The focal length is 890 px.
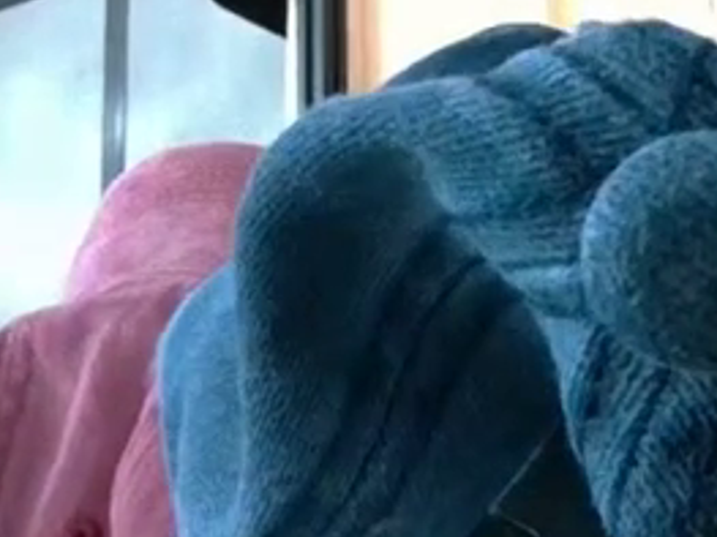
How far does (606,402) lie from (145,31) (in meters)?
2.023

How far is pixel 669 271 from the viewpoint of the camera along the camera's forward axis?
6.8 centimetres

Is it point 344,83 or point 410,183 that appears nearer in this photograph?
point 410,183

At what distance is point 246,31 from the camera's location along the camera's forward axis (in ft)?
5.893

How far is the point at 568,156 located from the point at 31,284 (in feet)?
7.164

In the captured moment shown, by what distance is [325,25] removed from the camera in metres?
0.502

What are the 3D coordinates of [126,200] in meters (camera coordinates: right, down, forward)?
(-0.075, -0.022, 0.319)

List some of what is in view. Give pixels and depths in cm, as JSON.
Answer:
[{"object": "blue knit hat", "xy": [650, 328], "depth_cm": 7.0}]

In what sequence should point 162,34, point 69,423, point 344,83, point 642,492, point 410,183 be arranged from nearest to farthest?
point 642,492 → point 410,183 → point 69,423 → point 344,83 → point 162,34

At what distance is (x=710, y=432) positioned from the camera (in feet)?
0.227

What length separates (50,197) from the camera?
2130 millimetres

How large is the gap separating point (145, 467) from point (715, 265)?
163mm

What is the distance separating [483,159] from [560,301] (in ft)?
0.052

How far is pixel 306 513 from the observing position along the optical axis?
0.353 ft

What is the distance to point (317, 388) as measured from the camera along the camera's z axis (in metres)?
0.106

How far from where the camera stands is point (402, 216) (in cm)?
9.9

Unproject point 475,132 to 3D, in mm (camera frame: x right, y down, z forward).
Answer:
(12, -13, 86)

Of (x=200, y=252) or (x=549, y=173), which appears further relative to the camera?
(x=200, y=252)
